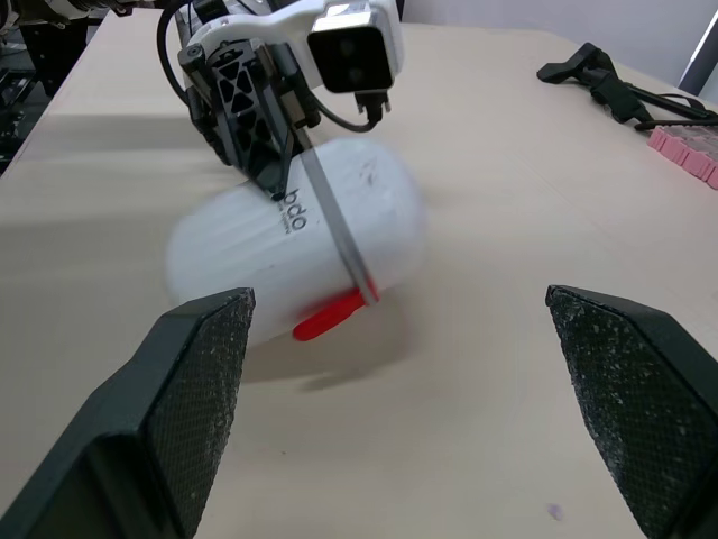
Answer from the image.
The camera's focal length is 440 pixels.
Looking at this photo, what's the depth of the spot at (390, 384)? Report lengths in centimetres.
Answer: 18.4 cm
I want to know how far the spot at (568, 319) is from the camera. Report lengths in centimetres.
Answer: 9.4 cm
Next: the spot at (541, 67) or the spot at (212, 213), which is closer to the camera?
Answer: the spot at (212, 213)
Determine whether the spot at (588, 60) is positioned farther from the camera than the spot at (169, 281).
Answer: yes
